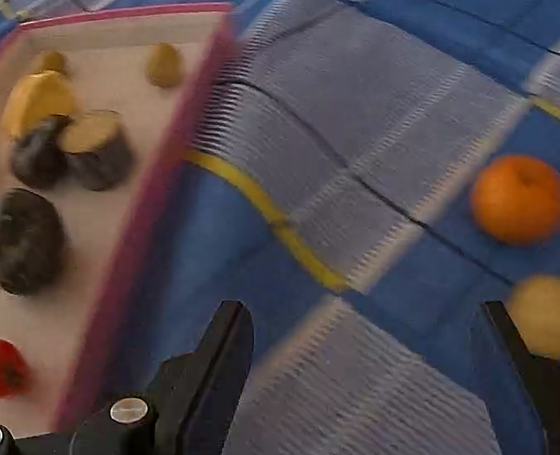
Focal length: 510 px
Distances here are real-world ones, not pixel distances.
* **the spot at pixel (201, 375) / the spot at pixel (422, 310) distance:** 13.0 cm
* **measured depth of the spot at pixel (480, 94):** 26.1 cm
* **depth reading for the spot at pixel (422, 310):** 20.1 cm
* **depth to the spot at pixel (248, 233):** 21.0 cm
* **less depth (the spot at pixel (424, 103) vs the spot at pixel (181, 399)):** the spot at pixel (181, 399)
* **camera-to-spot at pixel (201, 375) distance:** 9.3 cm
